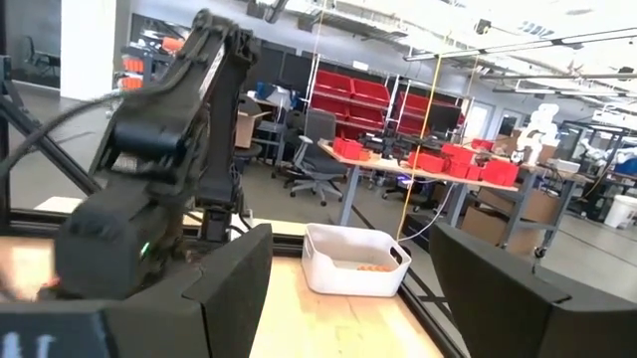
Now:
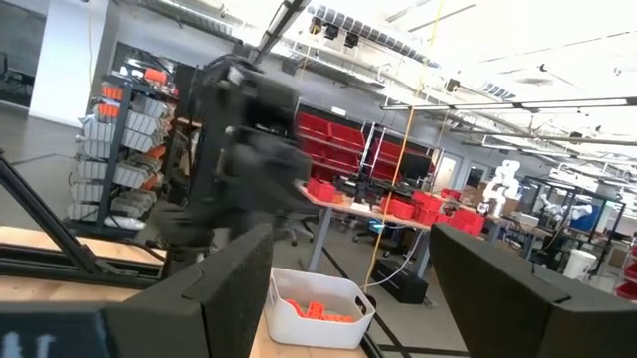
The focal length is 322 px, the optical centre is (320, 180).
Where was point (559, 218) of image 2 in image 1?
[602, 163]
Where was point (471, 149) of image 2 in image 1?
[503, 96]
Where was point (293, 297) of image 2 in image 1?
[328, 250]
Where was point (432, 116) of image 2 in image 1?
[460, 64]
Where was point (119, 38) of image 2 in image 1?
[134, 9]
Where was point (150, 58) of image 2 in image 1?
[165, 27]
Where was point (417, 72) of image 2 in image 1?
[443, 14]
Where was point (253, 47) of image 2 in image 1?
[267, 5]
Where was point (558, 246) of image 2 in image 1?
[600, 192]
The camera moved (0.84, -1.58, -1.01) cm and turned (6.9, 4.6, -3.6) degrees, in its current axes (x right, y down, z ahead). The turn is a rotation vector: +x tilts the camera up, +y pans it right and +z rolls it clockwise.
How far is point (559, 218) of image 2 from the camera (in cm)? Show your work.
Match in image 1: (602, 163)
Lens distortion: small
With the camera's turn undone = (602, 163) rotated by (-6.9, -4.6, 3.6) degrees = (560, 218)
Disparity in x = 560 − 559 = 1 px, too small to triangulate
Estimated depth ≈ 463.6 cm
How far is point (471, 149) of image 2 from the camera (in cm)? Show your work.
Match in image 1: (503, 96)
Lens distortion: small
With the camera's turn undone = (503, 96) rotated by (-6.9, -4.6, 3.6) degrees = (470, 149)
Disparity in x = 470 − 471 = -1 px, too small to triangulate
Estimated depth ≈ 524.6 cm
